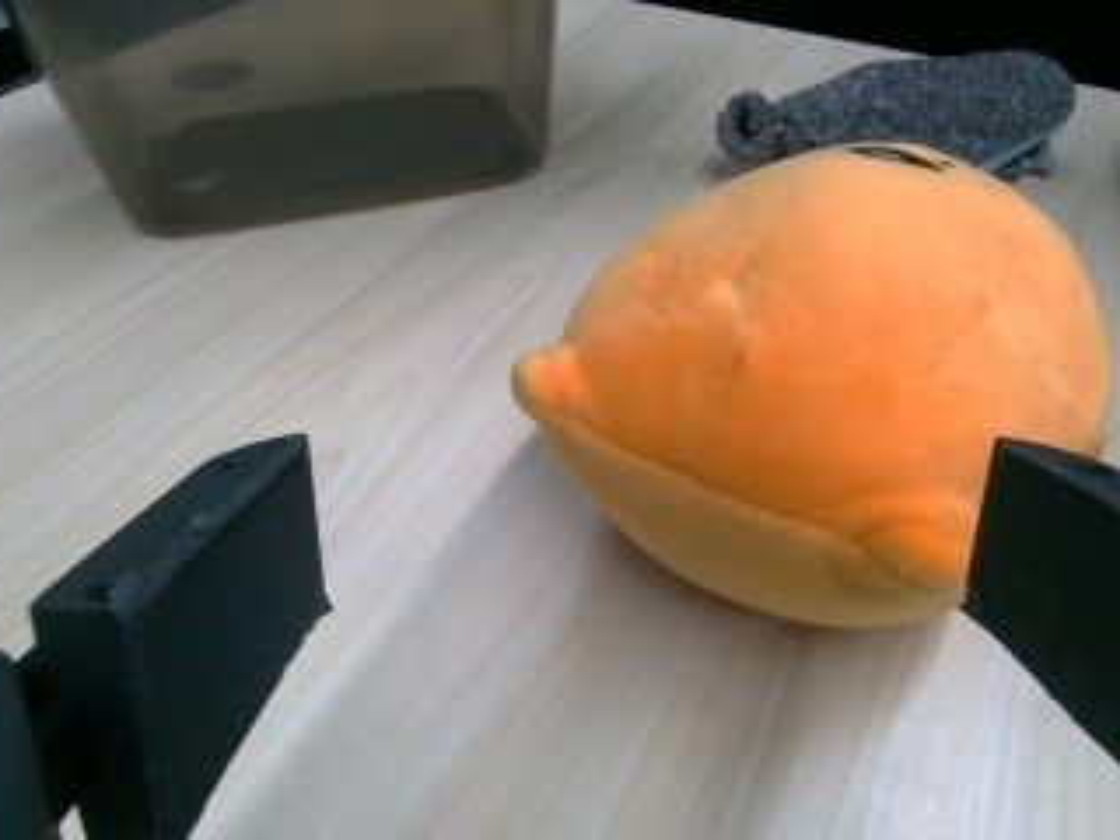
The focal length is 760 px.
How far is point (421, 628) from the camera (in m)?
0.206
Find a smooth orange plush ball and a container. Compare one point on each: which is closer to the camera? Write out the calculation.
Smooth orange plush ball: pixel (838, 327), depth ≈ 15.1 cm
Container: pixel (260, 113), depth ≈ 31.0 cm
Compare the depths: 15.1 < 31.0
Closer: smooth orange plush ball
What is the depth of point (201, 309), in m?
0.303
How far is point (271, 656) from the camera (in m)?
0.085
